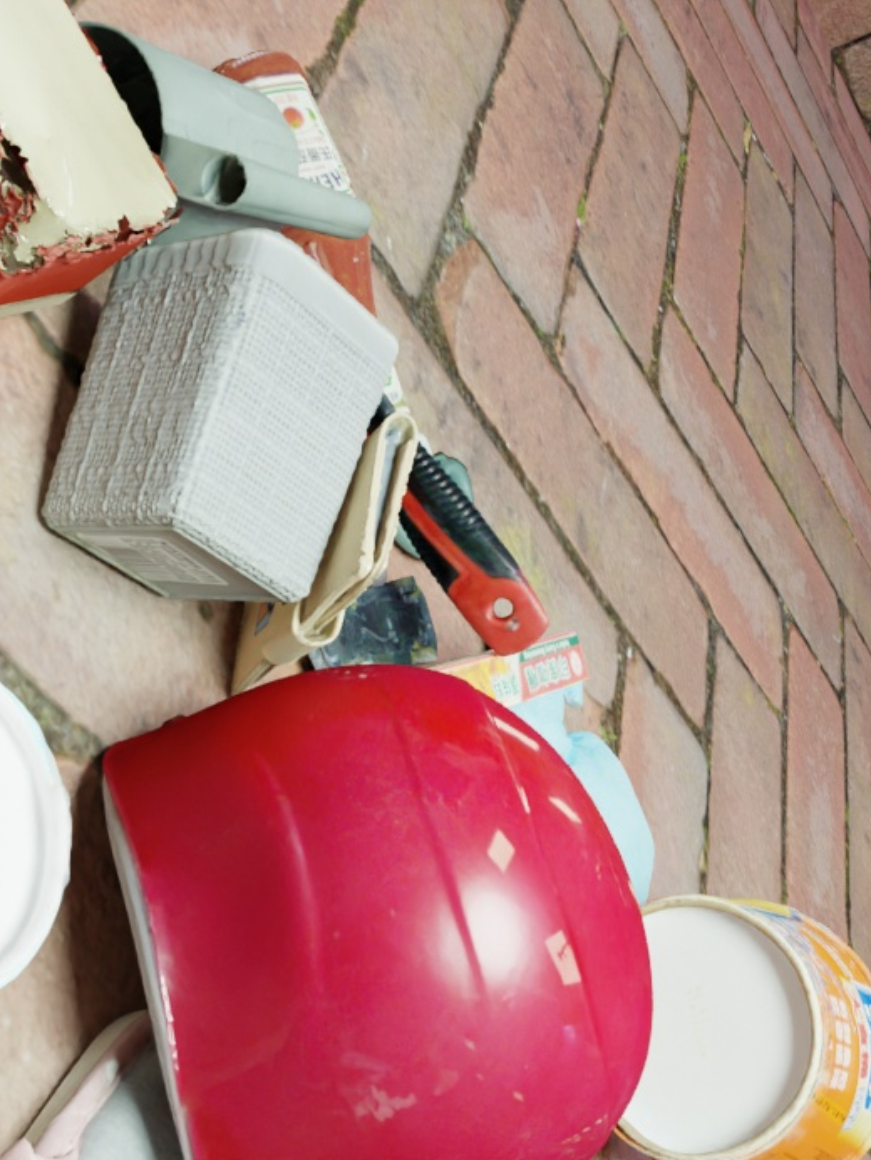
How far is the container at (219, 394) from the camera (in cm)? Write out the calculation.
Edge pixels: (287, 239), (150, 590)
Actual size ≈ 14.3 cm
Apparent size = sqrt((287 - 150)^2 + (590 - 239)^2) = 377 px
Focal length ≈ 1540 px
Depth = focal length * actual size / apparent size = 1540 * 14.3 / 377 = 58.4 cm
